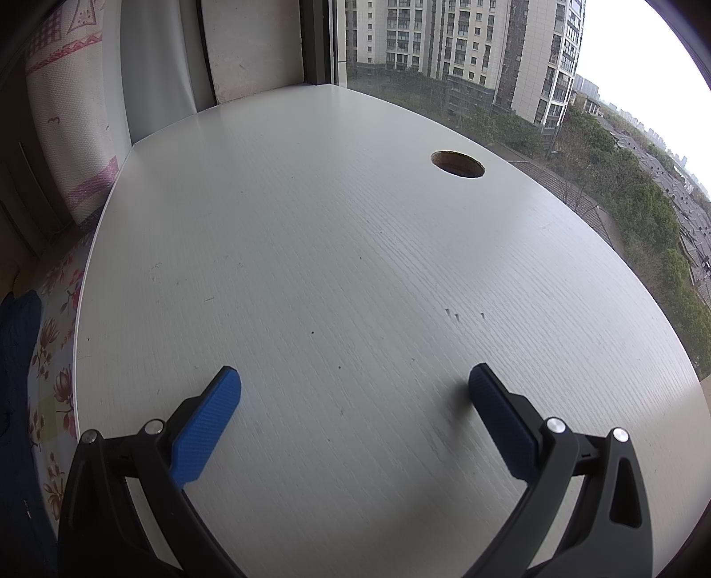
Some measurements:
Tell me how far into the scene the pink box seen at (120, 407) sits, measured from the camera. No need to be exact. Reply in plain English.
The camera can't see the pink box from here.

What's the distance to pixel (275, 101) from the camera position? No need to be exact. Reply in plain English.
That's 37 centimeters.

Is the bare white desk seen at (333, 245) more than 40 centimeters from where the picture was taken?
no

